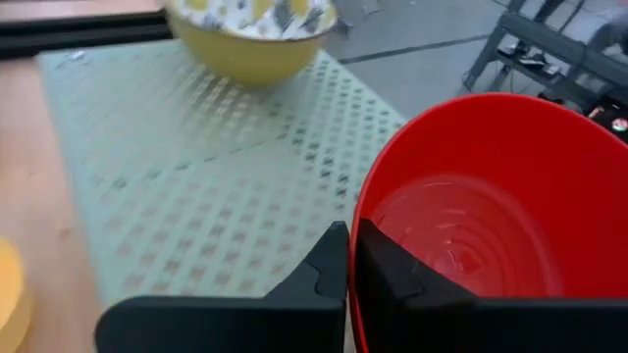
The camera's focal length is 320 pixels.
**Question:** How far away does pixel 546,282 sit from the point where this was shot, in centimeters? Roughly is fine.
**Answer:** 14

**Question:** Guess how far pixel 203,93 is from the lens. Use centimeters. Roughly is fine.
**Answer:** 22

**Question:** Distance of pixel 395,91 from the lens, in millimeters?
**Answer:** 2185

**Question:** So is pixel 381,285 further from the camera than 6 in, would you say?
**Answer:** No.

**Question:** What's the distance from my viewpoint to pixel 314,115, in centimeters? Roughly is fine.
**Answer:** 23

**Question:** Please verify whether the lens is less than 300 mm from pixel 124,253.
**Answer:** Yes.

